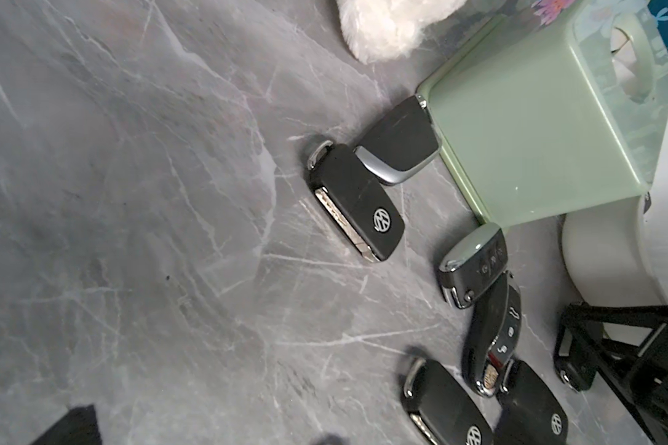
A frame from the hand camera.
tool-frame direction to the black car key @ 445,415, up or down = down
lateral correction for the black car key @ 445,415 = right
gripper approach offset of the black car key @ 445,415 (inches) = 3.4
